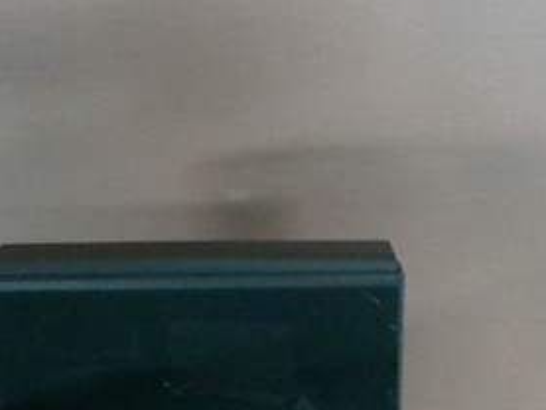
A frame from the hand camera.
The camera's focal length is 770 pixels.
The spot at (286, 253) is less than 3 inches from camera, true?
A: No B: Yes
A

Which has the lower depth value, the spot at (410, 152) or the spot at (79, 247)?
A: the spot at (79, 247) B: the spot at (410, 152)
A

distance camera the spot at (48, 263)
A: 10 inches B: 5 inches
B

